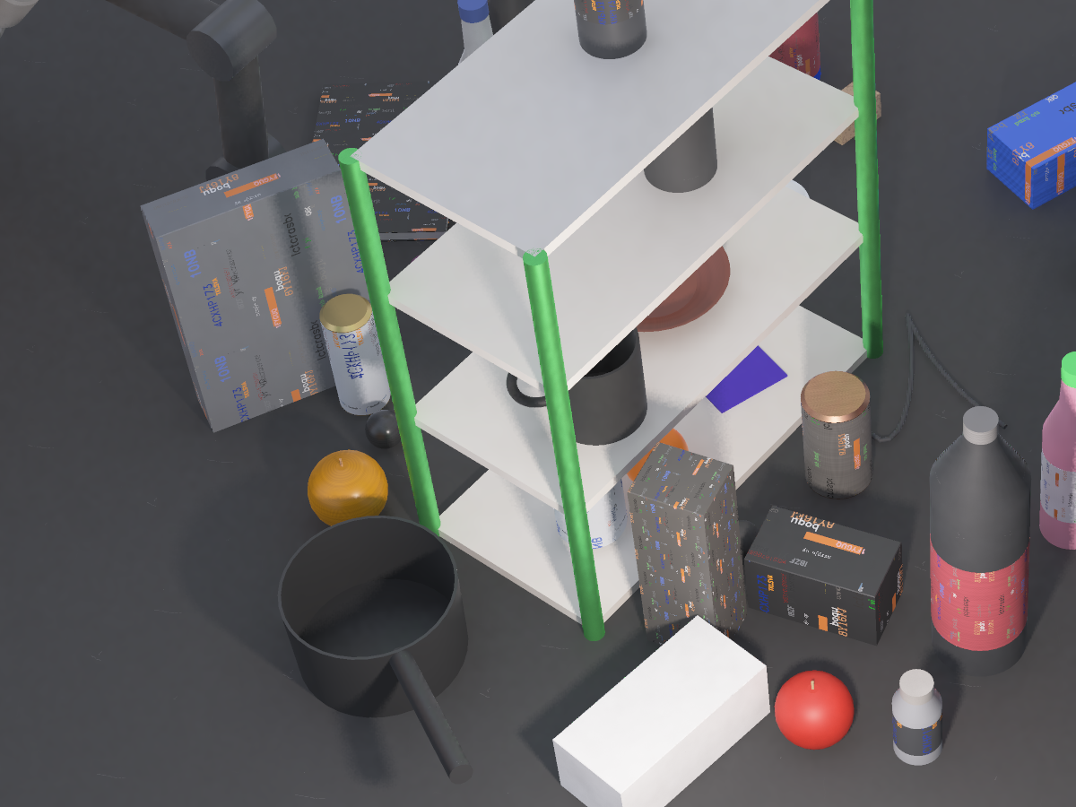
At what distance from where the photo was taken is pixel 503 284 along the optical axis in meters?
2.558

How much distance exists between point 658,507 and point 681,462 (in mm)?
50

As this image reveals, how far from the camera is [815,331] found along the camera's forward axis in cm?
293.2

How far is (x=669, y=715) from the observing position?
2.558 m

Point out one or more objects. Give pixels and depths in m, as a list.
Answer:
- can (355, 354): 2.865 m

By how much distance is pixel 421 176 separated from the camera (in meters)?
2.420

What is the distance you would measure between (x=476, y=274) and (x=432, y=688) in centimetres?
40.0

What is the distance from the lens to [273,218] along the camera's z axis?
2776 mm

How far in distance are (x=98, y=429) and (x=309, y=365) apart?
234 millimetres

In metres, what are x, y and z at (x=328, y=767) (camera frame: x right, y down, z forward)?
(-0.194, 0.338, 2.651)

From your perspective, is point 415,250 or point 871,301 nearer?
point 871,301

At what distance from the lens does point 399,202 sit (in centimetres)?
312.2

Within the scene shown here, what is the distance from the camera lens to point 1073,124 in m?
3.021

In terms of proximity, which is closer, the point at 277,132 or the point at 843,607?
the point at 843,607

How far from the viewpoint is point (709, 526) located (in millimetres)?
2539

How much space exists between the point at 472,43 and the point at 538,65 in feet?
1.406

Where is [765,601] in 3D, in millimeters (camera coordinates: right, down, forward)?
(215, 187, 2700)
